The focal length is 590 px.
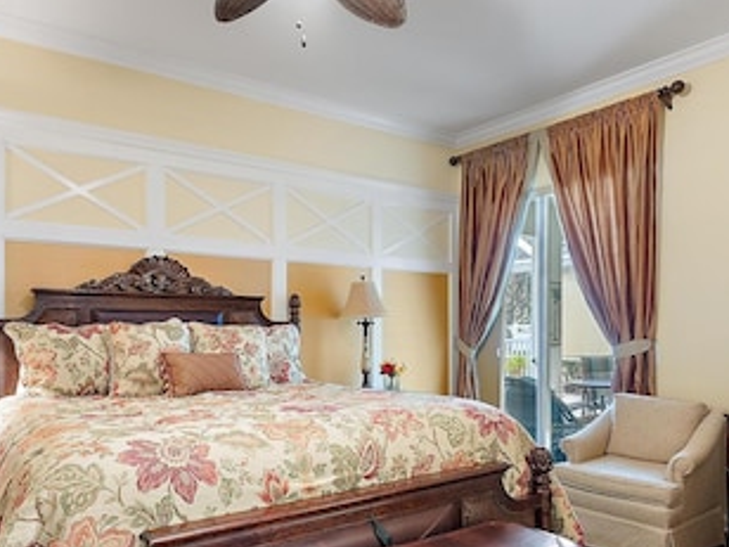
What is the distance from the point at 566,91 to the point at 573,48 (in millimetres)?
711

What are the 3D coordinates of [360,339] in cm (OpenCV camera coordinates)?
(-3, 59, 492)

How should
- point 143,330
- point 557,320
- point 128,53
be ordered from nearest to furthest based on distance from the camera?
point 143,330, point 128,53, point 557,320

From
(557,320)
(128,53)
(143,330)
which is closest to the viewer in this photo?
(143,330)

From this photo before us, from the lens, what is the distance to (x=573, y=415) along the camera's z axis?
481 cm

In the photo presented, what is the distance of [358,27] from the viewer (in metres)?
3.74

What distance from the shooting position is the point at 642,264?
419cm

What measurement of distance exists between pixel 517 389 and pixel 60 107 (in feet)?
13.5

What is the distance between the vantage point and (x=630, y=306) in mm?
4232

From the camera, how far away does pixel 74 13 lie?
3.55 metres

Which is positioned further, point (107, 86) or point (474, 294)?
point (474, 294)

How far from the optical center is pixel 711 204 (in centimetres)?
396

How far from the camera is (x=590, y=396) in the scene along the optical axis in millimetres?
4700

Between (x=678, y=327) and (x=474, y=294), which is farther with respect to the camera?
(x=474, y=294)

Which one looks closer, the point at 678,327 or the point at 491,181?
the point at 678,327

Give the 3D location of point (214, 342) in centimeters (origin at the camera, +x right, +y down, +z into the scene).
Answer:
(-91, 44, 353)

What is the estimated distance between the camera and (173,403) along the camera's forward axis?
104 inches

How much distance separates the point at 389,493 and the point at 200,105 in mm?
3220

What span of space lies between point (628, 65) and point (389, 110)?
176 cm

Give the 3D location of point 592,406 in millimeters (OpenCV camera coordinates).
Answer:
(1815, 1087, 4679)

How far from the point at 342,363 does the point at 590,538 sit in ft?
7.33

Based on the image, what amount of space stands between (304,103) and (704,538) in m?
4.00

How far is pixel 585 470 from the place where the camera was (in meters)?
3.50
